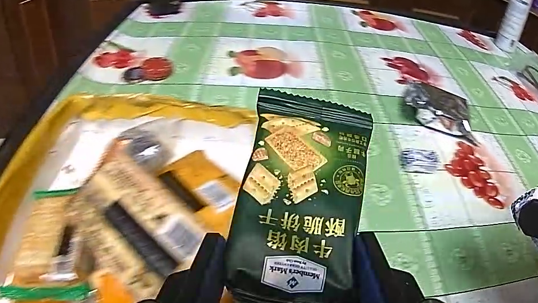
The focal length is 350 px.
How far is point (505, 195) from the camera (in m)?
0.296
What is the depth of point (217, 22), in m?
0.526
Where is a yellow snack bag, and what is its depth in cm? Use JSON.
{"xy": [46, 238], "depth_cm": 17.8}
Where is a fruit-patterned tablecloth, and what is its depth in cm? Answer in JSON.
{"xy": [421, 251], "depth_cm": 24.6}
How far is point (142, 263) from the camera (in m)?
0.160
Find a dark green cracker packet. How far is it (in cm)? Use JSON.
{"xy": [304, 204], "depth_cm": 12.5}
